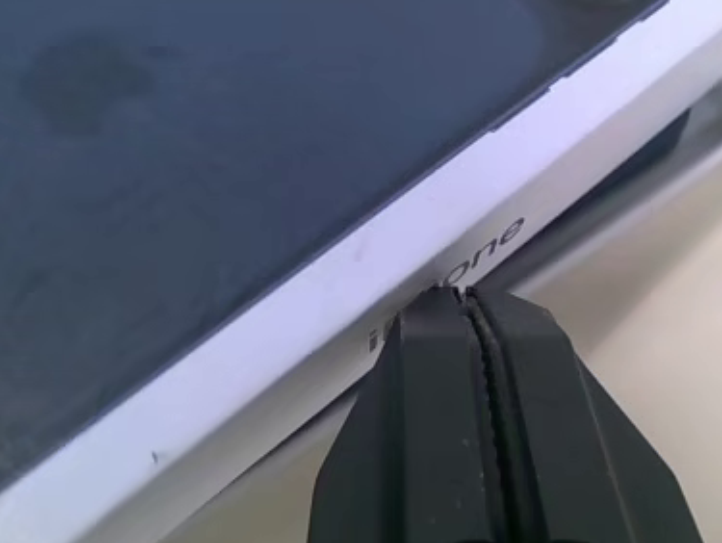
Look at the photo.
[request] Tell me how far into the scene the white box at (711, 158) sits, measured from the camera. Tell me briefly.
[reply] Approximately 14.1cm.
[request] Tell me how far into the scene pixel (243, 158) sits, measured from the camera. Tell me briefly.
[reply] Approximately 9.5cm.
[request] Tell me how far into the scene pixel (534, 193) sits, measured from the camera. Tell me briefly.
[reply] Approximately 9.6cm.
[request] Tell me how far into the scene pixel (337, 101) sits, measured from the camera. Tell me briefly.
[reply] Approximately 9.8cm.
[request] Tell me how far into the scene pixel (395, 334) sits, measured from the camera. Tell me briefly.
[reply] Approximately 8.0cm.
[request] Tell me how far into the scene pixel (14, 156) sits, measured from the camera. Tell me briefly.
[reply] Approximately 9.5cm.
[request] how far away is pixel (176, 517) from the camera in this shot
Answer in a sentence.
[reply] It's roughly 9.2cm from the lens.
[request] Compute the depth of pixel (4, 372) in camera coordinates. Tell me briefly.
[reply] About 8.4cm from the camera.
